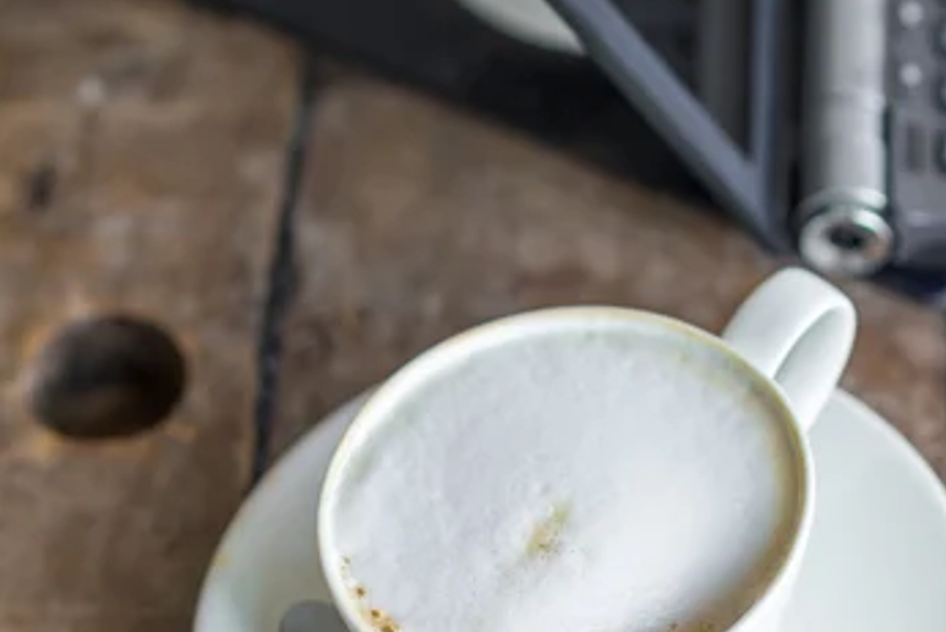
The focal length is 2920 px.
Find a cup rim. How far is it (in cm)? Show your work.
Location: (482, 337)
Endpoints: (318, 545), (810, 452)
Size in the image = sqrt((810 - 318)^2 + (545 - 452)^2) = 501 px
Actual size: about 9.7 cm
Depth = focal length * actual size / size in the image = 2920 * 9.7 / 501 = 56.5 cm
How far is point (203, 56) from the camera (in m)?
0.714
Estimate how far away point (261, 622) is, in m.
0.581
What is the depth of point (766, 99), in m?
0.654
